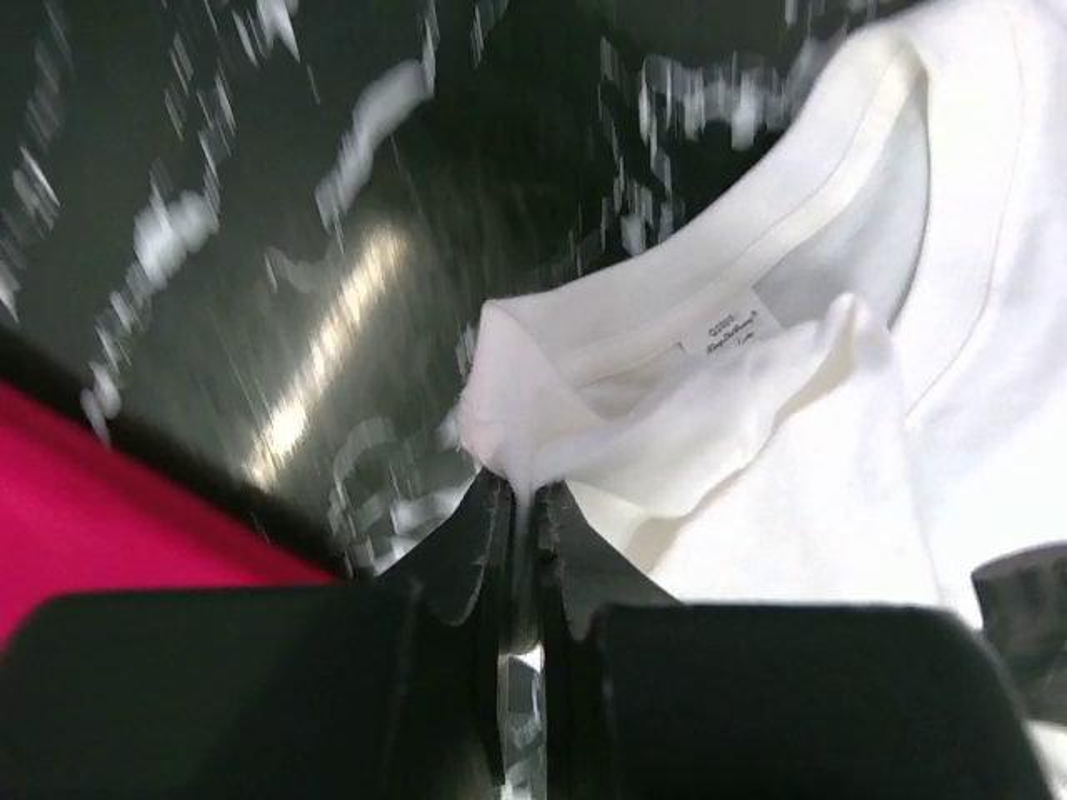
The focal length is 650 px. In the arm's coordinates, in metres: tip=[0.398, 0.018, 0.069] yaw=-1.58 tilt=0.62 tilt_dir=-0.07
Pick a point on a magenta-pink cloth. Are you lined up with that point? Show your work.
Magenta-pink cloth: pixel (90, 520)
Where the gripper would land if it went straight down: (527, 490)
Offset right in the image ≈ -0.127 m
Offset up in the image ≈ -0.025 m
Image right, in the arm's axes = (cos(yaw), sin(yaw)) = (cos(-1.58), sin(-1.58)) = (-0.009, -1.000)
Image up, in the arm's axes = (-sin(yaw), cos(yaw)) = (1.000, -0.009)
Move = offset right × image right + offset up × image up = -0.127 × (-0.009, -1.000) + (-0.025) × (1.000, -0.009) = (-0.024, 0.127) m
Goal = tip + move = (0.398, 0.018) + (-0.024, 0.127) = (0.374, 0.145) m
Length of the move = √((-0.024)² + 0.127²) = 0.129 m
Lined up (within 0.02 m)? 0.129 ≥ 0.02, so no
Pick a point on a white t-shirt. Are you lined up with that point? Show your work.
White t-shirt: pixel (802, 404)
Where the gripper would land if it went straight down: (527, 490)
Offset right in the image ≈ 0.069 m
Offset up in the image ≈ 0.017 m
Image right, in the arm's axes = (cos(yaw), sin(yaw)) = (cos(-1.58), sin(-1.58)) = (-0.009, -1.000)
Image up, in the arm's axes = (-sin(yaw), cos(yaw)) = (1.000, -0.009)
Move = offset right × image right + offset up × image up = 0.069 × (-0.009, -1.000) + 0.017 × (1.000, -0.009) = (0.016, -0.069) m
Goal = tip + move = (0.398, 0.018) + (0.016, -0.069) = (0.414, -0.051) m
Length of the move = √(0.016² + (-0.069)²) = 0.071 m
Lined up (within 0.02 m)? 0.071 ≥ 0.02, so no
